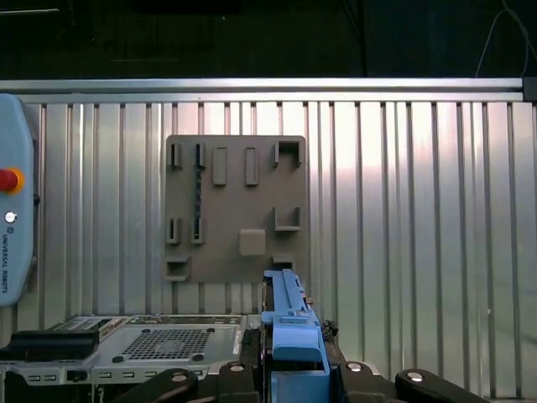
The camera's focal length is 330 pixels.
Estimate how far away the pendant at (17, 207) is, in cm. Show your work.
True size ≈ 28.4 cm
Edge pixels: (17, 97), (17, 302)
Size in the image = 302 - 97 = 205 px
Distance from the camera = focal length · true size / size in the image = 330 · 28.4 / 205 = 45.7 cm
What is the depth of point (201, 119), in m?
0.503
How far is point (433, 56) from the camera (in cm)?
133.0
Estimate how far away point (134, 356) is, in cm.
34.3
